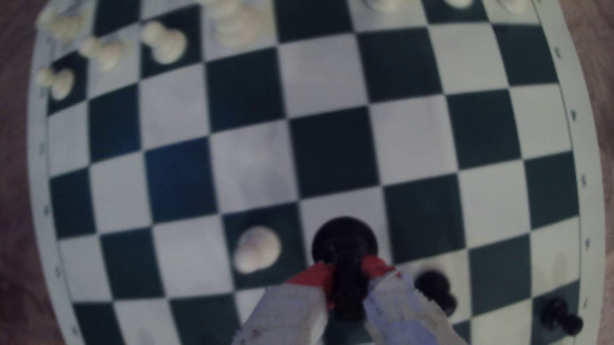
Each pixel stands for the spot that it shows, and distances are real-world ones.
| distance between pixel column 321, row 155 and pixel column 546, row 17 | 15.7 cm |
| pixel column 256, row 205 depth from viewpoint | 17.6 cm |
| pixel column 546, row 17 distance from viewpoint | 17.5 cm |
